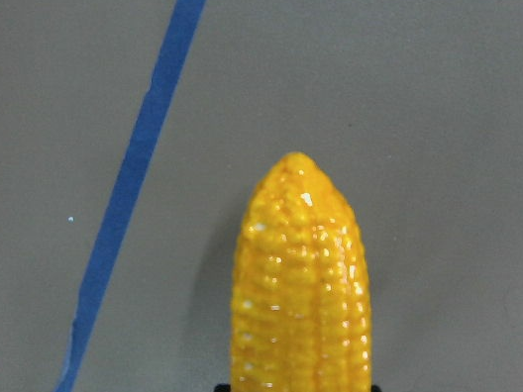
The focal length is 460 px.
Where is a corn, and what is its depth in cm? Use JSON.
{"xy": [301, 304], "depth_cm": 12.2}
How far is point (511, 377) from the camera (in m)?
0.19
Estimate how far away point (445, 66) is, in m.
0.17
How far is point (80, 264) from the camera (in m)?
0.18
